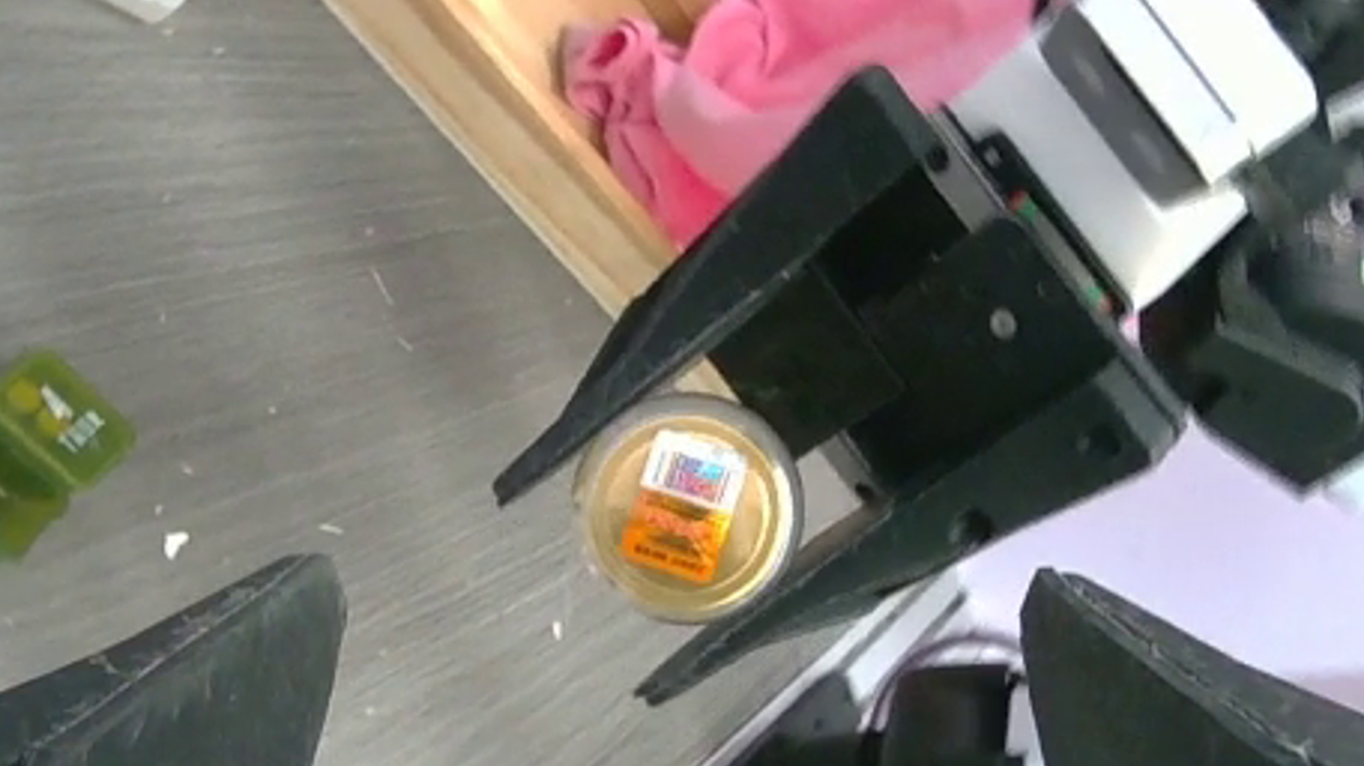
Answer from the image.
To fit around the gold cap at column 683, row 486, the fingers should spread 42 millimetres.
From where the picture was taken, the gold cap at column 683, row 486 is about 219 millimetres away.
